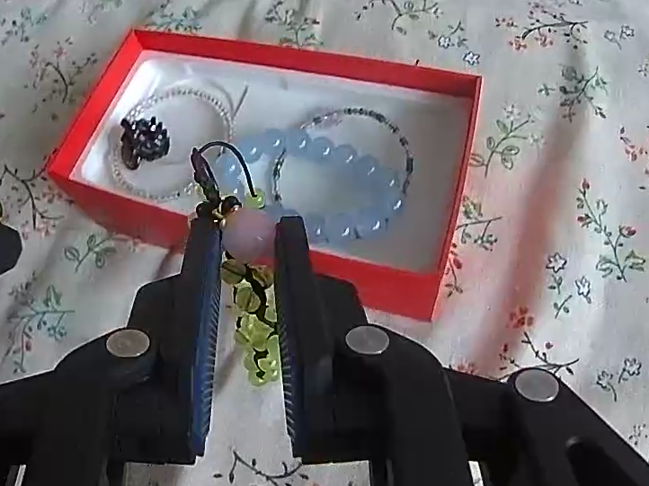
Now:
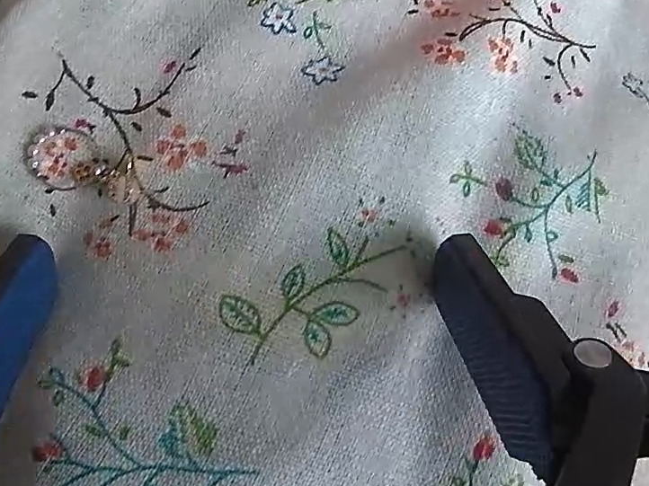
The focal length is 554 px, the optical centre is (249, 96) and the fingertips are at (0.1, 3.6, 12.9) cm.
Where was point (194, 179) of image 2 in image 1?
out of view
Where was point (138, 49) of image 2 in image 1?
[279, 438]
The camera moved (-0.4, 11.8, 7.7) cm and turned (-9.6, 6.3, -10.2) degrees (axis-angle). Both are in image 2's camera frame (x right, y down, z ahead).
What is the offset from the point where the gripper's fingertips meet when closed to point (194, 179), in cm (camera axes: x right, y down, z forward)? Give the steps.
Same point in image 1: out of view, so can't triangulate
Estimated depth: about 12.3 cm
Right of the camera = (x - centre x) * depth / focal length = (194 - 249) * 12.3 / 554 = -1.2 cm
Down from the camera = (y - centre y) * depth / focal length = (179 - 96) * 12.3 / 554 = 1.8 cm
Offset = (right, down, depth) - fingertips = (-1.2, 1.8, 12.3) - (0.1, 3.6, 12.9) = (-1.3, -1.8, -0.6) cm
Would closing now pinch that exact spot? no
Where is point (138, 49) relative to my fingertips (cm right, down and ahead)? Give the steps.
Same point in image 1: (279, 438)
Lens distortion: too large to triangulate
Estimated depth: about 14.2 cm
Right of the camera = (x - centre x) * depth / focal length = (138 - 249) * 14.2 / 554 = -2.8 cm
Down from the camera = (y - centre y) * depth / focal length = (49 - 96) * 14.2 / 554 = -1.2 cm
Offset = (right, down, depth) - fingertips = (-2.8, -1.2, 14.2) - (0.1, 3.6, 12.9) = (-2.9, -4.8, 1.3) cm
Would closing now pinch that exact spot? no
